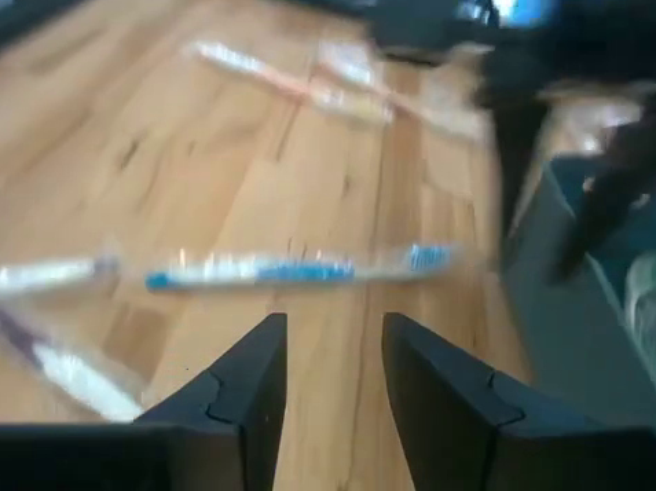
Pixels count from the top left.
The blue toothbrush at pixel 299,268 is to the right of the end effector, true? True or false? false
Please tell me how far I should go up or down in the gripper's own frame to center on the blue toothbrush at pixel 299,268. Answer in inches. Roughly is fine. Shift 2 in down.
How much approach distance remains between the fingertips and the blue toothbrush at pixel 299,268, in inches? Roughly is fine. It's 6 in.
